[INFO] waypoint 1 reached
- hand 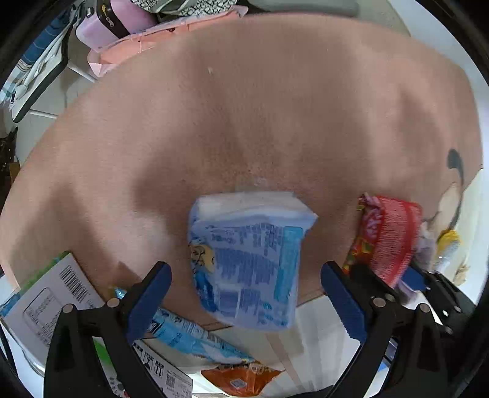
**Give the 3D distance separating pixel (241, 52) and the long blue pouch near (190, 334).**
approx. 218mm

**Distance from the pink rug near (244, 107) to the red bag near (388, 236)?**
approx. 129mm

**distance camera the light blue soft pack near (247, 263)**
approx. 95mm

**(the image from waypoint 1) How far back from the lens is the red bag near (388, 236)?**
approx. 106mm

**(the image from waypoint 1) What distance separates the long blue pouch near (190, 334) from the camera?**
approx. 137mm

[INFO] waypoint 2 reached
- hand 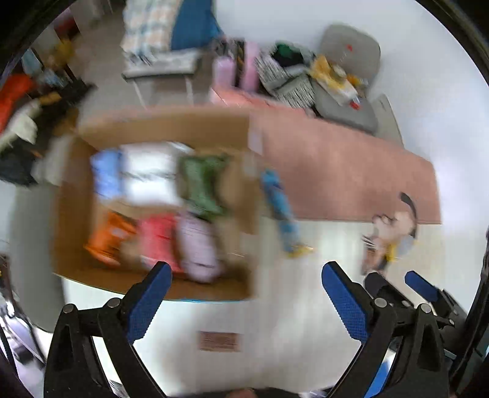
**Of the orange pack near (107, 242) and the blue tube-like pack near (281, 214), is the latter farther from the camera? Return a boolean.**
true

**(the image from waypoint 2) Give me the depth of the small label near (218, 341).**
approx. 297mm

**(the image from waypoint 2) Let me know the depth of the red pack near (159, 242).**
approx. 267mm

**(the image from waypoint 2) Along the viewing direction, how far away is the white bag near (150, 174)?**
approx. 268mm

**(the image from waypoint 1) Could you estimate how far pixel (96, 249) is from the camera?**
approx. 108mm

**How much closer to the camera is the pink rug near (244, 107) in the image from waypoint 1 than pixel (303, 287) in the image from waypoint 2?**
244mm

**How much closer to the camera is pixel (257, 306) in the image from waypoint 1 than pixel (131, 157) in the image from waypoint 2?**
171mm

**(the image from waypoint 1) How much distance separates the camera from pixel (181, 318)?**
approx. 136mm

